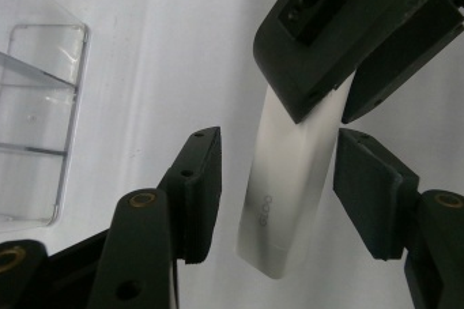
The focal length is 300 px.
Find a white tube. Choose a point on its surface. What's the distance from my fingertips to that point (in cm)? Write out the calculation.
Where the fingertips would meet: at (286, 153), depth ≈ 11.2 cm
White tube: at (294, 146), depth ≈ 8.2 cm
Forward = object depth − fingertip depth = 8.2 − 11.2 = -3.0 cm
Right of the fingertips ≈ 0.0 cm
Down from the fingertips ≈ -0.3 cm
Total distance = √(forward² + right² + down²) = √((-3.0)² + 0.0² + (-0.3)²) = 3.0 cm
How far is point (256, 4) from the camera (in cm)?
17.3
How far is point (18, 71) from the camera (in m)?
0.151
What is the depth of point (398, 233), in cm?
6.3
